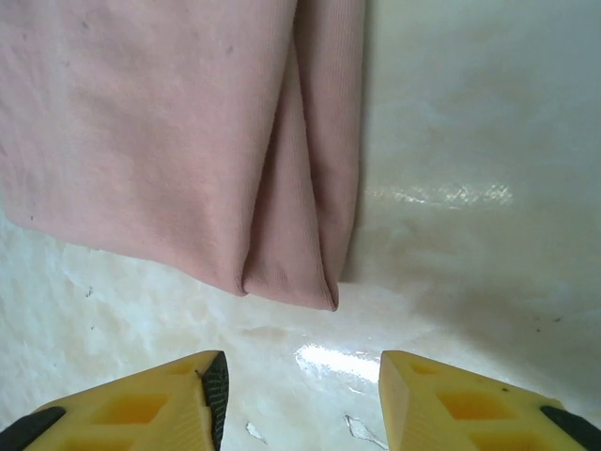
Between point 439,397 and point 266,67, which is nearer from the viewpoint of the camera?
point 439,397

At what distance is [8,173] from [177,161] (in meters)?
0.177

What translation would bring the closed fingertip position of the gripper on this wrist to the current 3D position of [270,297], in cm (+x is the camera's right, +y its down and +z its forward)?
(-1.1, -1.3, 3.1)

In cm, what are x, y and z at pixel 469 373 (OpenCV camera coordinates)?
(3.5, 3.0, 7.6)

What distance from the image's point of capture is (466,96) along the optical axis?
9.2 centimetres

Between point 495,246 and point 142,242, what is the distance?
0.411 ft

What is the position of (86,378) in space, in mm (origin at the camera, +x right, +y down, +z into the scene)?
(-134, 93, 229)

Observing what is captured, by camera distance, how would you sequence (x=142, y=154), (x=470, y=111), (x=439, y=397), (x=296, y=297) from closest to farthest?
(x=439, y=397)
(x=470, y=111)
(x=296, y=297)
(x=142, y=154)

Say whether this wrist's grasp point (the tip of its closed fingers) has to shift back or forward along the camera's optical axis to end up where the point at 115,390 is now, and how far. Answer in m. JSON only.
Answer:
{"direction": "back", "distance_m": 0.023}

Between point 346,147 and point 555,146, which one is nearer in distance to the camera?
point 555,146

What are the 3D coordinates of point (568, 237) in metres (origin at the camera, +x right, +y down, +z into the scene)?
(0.063, 0.002, 0.085)

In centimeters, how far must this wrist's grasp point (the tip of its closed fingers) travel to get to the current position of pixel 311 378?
4.4

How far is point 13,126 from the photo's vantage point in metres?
0.223

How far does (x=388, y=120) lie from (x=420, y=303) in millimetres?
53

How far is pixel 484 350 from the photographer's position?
0.326 ft

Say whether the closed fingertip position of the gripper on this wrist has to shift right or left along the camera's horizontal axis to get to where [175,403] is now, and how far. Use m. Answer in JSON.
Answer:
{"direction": "left", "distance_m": 0.023}

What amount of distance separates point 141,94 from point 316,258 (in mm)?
95

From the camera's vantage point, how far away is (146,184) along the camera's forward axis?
0.144 metres

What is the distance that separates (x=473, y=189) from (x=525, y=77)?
0.092 ft

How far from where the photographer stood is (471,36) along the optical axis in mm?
90

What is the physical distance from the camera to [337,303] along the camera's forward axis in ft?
0.382

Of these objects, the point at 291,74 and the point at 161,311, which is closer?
the point at 291,74

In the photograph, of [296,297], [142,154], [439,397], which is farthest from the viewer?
[142,154]

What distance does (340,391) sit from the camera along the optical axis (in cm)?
12.7

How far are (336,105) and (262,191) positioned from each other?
0.034m

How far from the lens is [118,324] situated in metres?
0.198

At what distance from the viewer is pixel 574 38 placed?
79 millimetres
